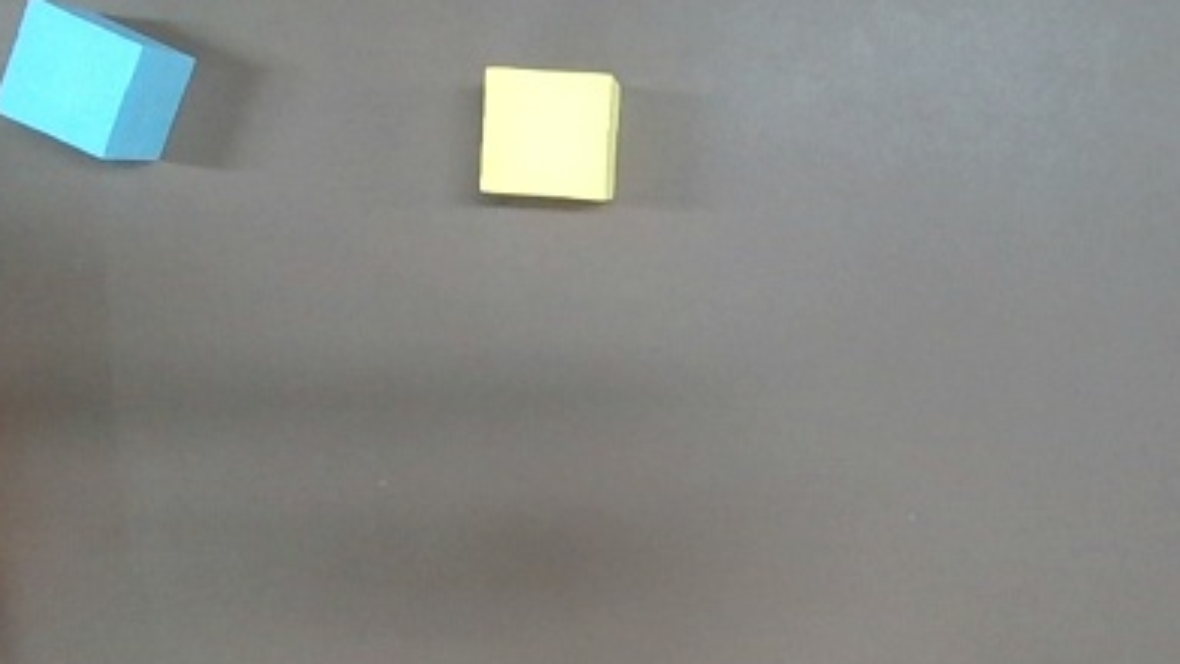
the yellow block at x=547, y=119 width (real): 6.3cm
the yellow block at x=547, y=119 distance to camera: 56.6cm
